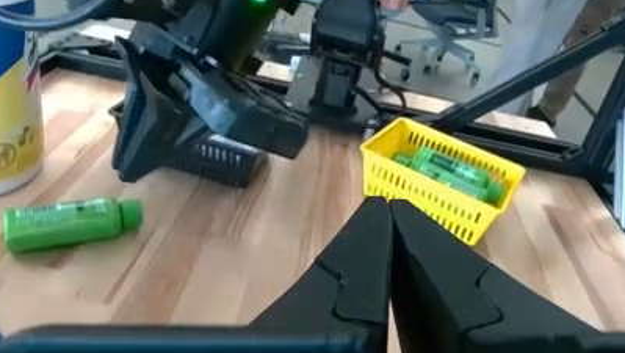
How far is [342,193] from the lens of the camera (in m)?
0.543

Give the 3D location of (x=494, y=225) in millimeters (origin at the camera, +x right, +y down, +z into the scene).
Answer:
(197, 52, 543)

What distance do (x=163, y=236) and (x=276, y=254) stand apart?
0.096m

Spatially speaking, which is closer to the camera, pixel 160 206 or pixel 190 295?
pixel 190 295

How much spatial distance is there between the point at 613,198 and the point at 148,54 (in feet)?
1.968

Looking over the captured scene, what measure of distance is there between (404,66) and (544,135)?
3.107 m

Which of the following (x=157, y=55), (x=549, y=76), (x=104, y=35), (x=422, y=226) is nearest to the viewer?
(x=422, y=226)

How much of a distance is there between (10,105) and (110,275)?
0.159m

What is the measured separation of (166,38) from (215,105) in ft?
0.274

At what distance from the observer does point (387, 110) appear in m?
0.717

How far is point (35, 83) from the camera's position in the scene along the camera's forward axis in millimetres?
432

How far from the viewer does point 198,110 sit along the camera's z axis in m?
0.240

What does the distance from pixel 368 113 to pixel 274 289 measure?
32.9 cm

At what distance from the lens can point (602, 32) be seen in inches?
22.84

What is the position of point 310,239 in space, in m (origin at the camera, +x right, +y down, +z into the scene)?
(-0.001, 0.056, 0.470)

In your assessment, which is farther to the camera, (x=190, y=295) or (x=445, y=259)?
(x=190, y=295)

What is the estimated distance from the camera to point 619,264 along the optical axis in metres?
0.521

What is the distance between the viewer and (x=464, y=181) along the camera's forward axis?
1.661 feet

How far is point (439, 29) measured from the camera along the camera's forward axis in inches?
154.14

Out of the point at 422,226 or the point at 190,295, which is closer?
the point at 422,226

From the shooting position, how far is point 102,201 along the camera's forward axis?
0.425 m

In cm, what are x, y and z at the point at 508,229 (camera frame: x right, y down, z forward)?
(21.1, 5.7, 53.9)

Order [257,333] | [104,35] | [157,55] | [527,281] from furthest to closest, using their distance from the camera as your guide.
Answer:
1. [104,35]
2. [527,281]
3. [157,55]
4. [257,333]
